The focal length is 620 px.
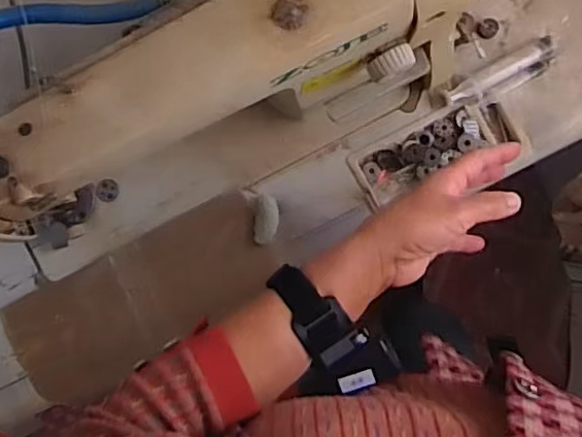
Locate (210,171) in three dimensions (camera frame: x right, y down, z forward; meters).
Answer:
(-0.092, -0.054, 0.705)

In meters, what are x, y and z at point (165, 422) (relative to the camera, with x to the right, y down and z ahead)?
(-0.076, 0.122, 0.369)

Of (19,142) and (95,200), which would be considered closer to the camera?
(19,142)

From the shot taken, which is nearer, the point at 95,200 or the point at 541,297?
the point at 95,200

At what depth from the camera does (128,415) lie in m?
0.372

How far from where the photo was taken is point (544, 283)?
1.403 m

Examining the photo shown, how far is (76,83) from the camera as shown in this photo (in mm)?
493

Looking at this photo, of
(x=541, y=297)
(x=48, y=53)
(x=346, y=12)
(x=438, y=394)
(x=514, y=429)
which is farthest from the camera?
(x=541, y=297)

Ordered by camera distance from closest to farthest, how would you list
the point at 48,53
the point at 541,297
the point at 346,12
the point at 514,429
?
1. the point at 514,429
2. the point at 346,12
3. the point at 48,53
4. the point at 541,297

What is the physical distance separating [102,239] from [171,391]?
1.218 feet

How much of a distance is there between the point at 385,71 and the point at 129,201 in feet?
1.087

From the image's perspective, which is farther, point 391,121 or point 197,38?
point 391,121

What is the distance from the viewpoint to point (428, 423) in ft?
1.137

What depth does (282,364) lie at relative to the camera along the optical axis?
0.397m

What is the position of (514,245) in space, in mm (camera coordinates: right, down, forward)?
(501, 61, 1409)

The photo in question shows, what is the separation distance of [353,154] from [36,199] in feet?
1.149

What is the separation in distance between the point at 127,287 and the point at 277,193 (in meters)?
0.207

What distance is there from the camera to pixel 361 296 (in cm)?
42.3

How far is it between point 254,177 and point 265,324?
329 millimetres

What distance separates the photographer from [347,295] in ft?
1.370

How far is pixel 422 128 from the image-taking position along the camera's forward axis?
0.701 meters

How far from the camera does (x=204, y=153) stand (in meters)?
0.699

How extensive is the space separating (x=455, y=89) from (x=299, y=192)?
205 millimetres
